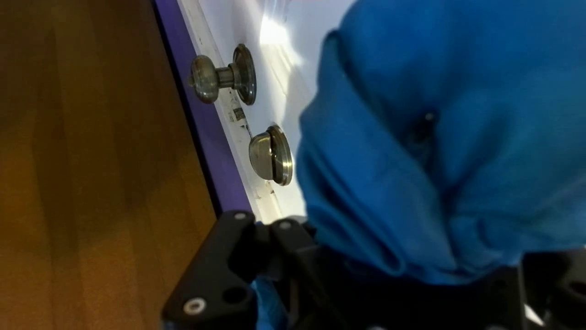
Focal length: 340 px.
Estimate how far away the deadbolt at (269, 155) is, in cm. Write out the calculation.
Real size ~ 5.6 cm
Endpoints: (263, 132), (278, 183)
Apparent size = sqrt((278 - 263)**2 + (183 - 132)**2) = 53 px
Depth = focal length * real size / apparent size = 340 * 5.6 / 53 = 35.9 cm
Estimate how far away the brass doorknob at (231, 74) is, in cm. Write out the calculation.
Real size ~ 7.0 cm
Endpoints: (191, 74), (255, 74)
Apparent size = 255 - 191 = 64 px
Depth = focal length * real size / apparent size = 340 * 7.0 / 64 = 37.2 cm
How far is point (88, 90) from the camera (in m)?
0.85
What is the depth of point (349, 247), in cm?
10.3
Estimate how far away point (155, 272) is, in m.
0.65
